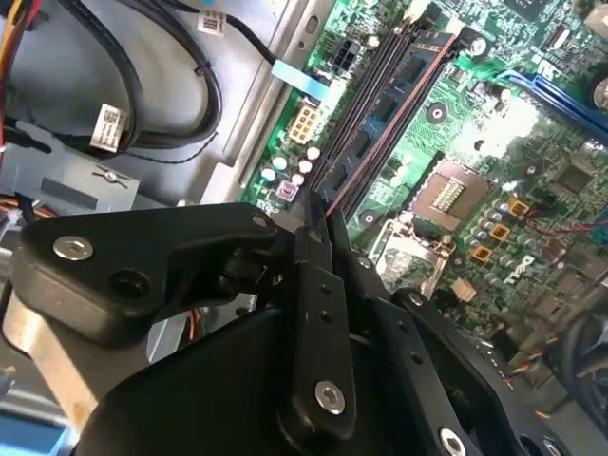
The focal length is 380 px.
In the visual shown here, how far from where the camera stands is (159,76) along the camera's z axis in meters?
0.22

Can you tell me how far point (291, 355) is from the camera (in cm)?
7.0

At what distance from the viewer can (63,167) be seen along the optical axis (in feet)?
0.58

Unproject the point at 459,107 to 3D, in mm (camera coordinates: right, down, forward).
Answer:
(90, -69, 217)

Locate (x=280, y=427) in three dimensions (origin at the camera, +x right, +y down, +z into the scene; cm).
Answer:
(-0.4, 3.3, 6.1)

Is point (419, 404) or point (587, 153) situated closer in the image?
point (419, 404)

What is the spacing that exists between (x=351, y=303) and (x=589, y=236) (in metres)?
0.24

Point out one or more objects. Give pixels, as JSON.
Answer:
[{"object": "ram", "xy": [407, 81]}]

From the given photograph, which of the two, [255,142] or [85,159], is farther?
[255,142]

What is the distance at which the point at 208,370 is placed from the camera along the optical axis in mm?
66

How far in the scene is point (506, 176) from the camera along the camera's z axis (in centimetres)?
23.7

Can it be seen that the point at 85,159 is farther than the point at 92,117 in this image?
No

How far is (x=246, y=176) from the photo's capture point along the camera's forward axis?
237 mm

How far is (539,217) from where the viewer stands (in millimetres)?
251

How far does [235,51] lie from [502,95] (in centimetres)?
15.3

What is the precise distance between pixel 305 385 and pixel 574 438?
0.25 metres

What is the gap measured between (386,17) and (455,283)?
0.18 m

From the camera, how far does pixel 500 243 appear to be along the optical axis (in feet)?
0.85
